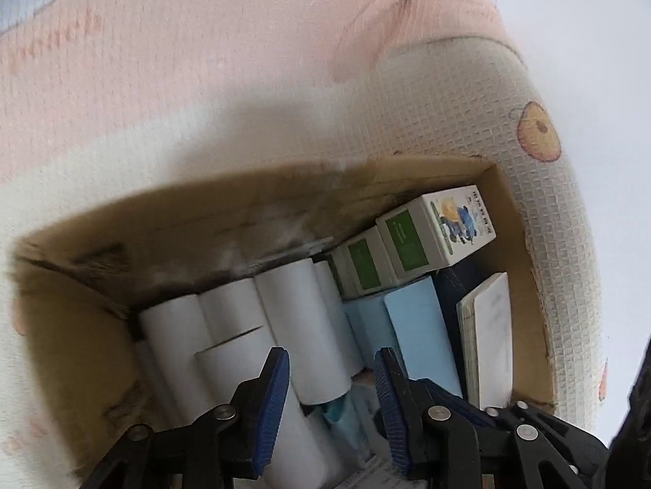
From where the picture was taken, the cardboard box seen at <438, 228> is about 17.7 cm away.
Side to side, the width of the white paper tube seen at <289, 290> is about 3.8 cm.
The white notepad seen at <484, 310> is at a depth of 19.3 cm.
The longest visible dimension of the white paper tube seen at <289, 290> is 9.6 cm.
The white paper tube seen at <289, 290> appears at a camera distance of 19.3 cm.
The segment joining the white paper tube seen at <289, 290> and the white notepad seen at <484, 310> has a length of 13.5 cm.
